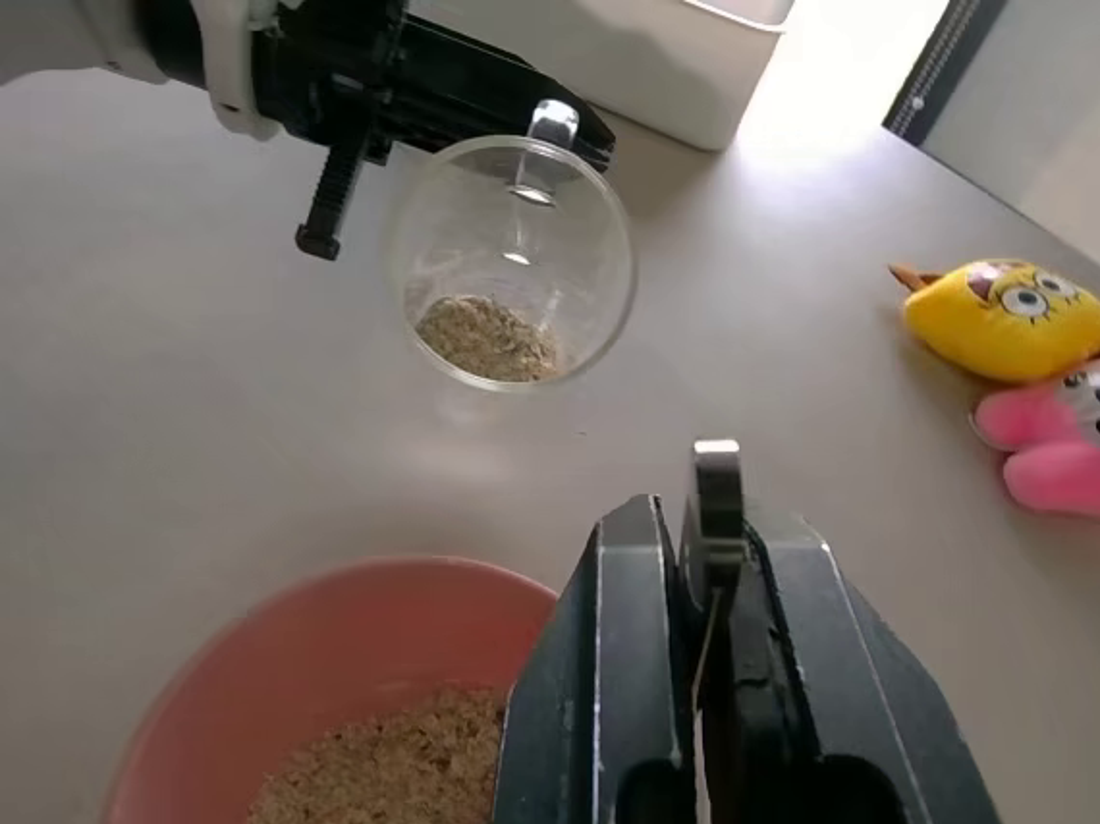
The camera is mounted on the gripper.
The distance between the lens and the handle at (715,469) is 8 cm.
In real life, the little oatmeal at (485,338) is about 6 cm long.
